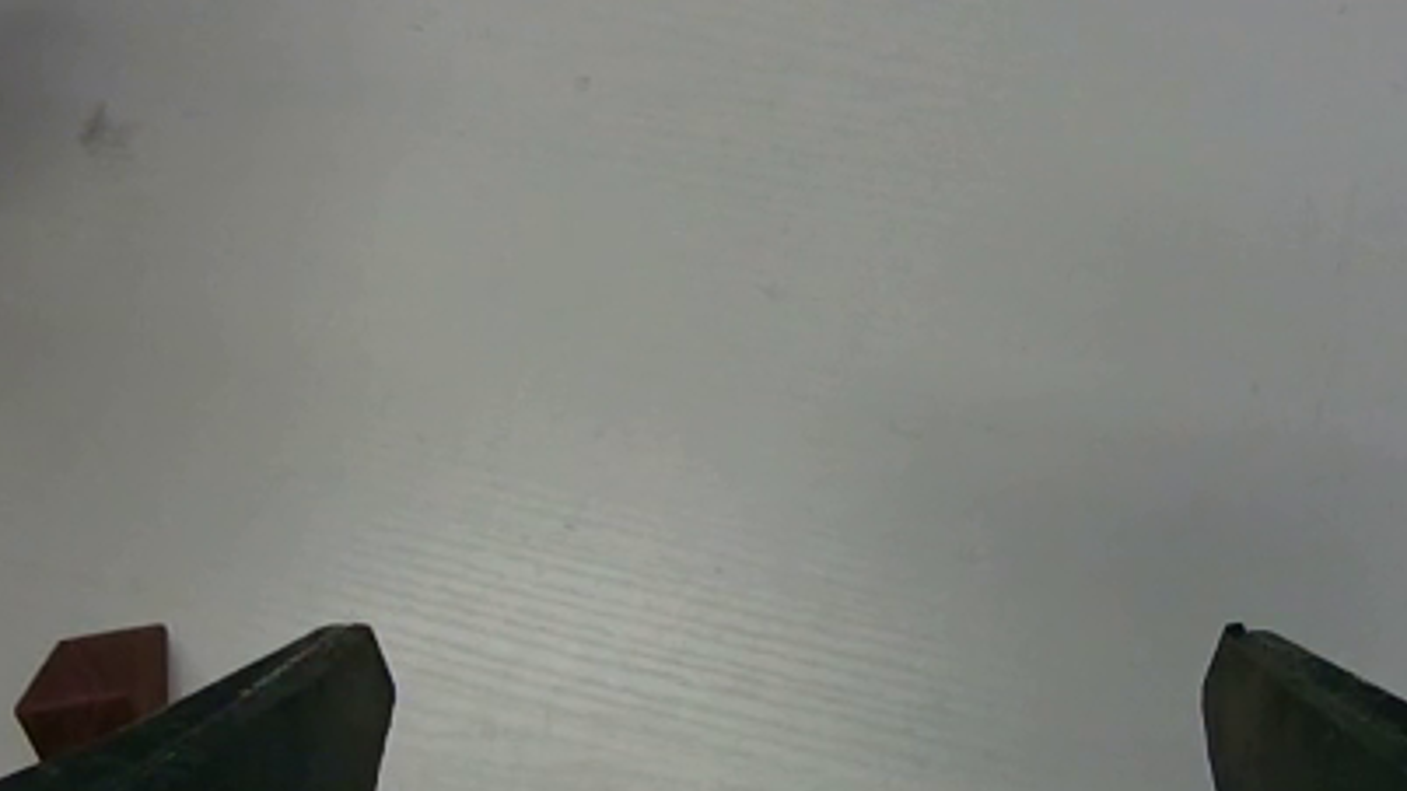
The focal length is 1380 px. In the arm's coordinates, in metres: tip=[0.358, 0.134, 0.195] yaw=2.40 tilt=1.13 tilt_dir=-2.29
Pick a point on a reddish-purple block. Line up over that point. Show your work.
Reddish-purple block: at (103, 684)
Going straight down, the gripper lands at: (841, 766)
Error right in the picture ≈ -0.180 m
Error up in the picture ≈ 0.020 m
Picture right, in the arm's axes = (cos(yaw), sin(yaw)) = (cos(2.40), sin(2.40)) = (-0.737, 0.675)
Picture up, in the arm's axes = (-sin(yaw), cos(yaw)) = (-0.675, -0.737)
Move = error right * picture right + error up * picture up = -0.180 * (-0.737, 0.675) + 0.020 * (-0.675, -0.737) = (0.119, -0.136) m
New position = tip + move = (0.358, 0.134) + (0.119, -0.136) = (0.477, -0.002) m
Length of the move = sqrt(0.119^2 + (-0.136)^2) = 0.181 m
Lined up to begin with (within 0.02 m)? 0.181 >= 0.02, so no
